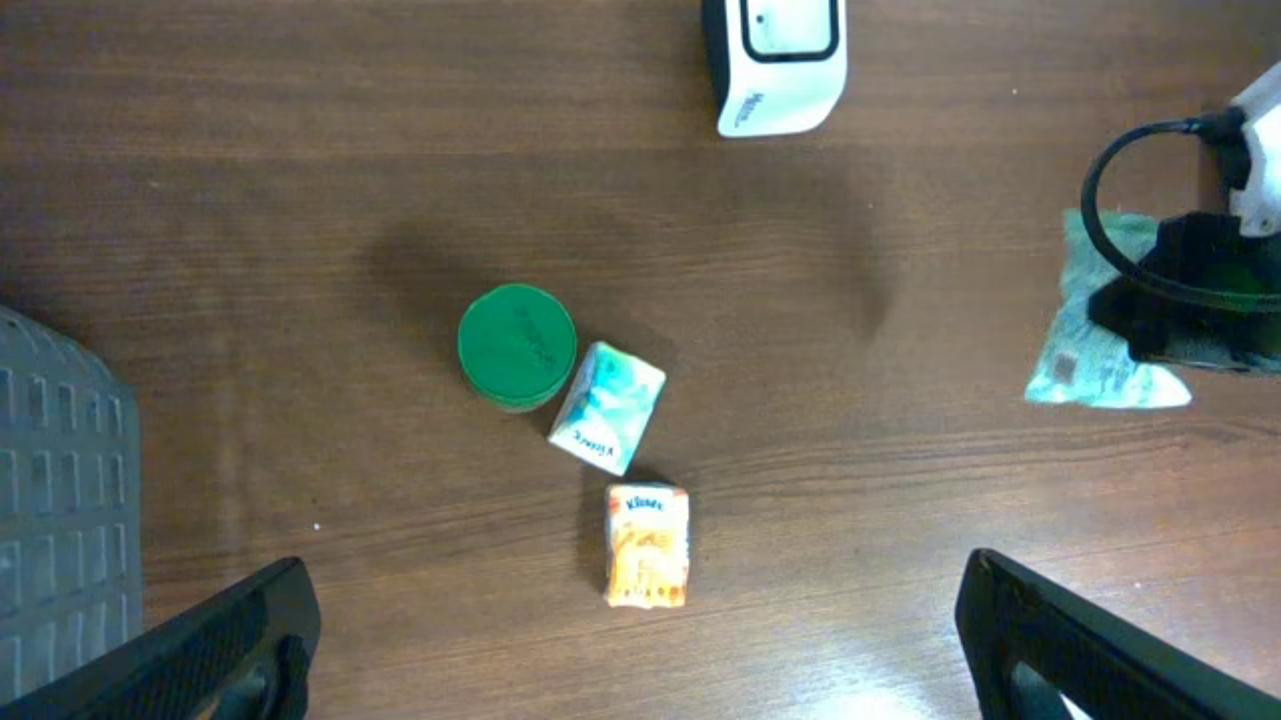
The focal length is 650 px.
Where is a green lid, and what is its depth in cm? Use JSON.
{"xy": [517, 341], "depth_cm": 36.3}
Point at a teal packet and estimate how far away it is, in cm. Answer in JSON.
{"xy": [597, 429], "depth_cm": 41.5}
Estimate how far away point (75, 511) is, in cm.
29.6
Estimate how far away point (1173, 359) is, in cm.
29.5
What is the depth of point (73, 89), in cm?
41.2
